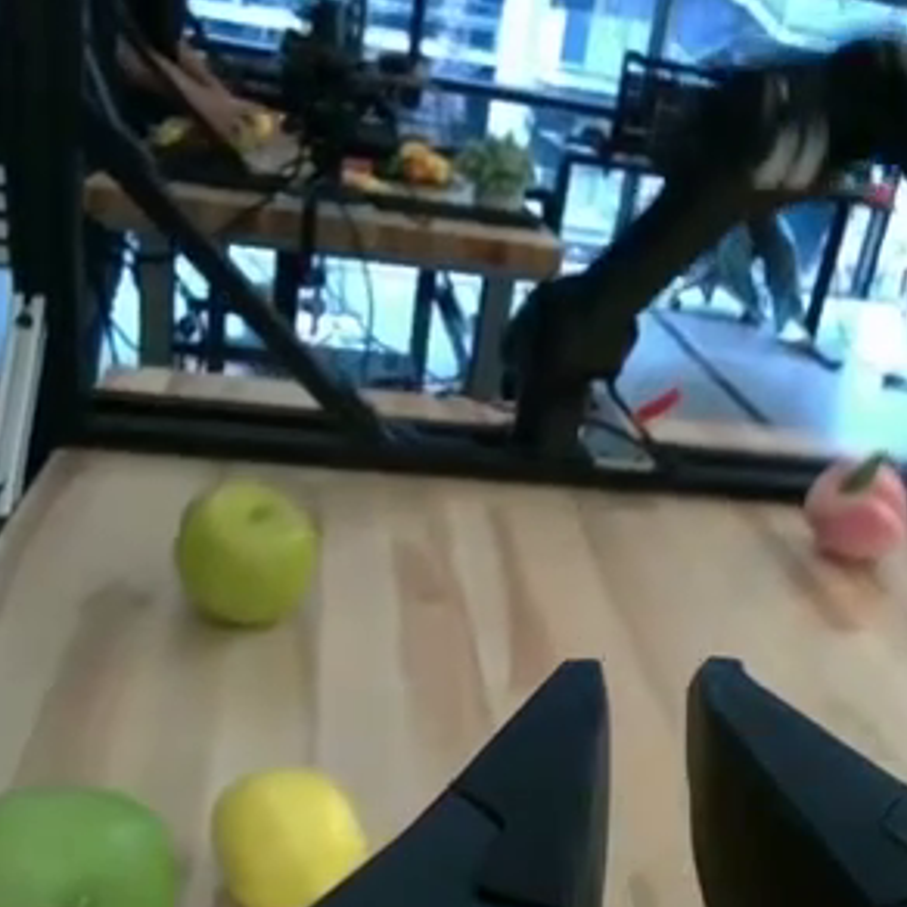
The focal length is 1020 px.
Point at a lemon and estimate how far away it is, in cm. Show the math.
Location: (284, 815)
Opposite edges: (222, 862), (355, 818)
Size in pixels = √((355 − 222)² + (862 − 818)²) = 140 px
Physical size ≈ 5.0 cm
Depth = focal length × physical size ÷ size in pixels = 1020 × 5.0 ÷ 140 = 36.4 cm
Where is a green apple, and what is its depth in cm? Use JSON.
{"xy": [57, 855], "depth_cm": 31.9}
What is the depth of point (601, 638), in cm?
62.3
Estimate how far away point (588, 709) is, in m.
0.093
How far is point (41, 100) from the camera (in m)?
0.625
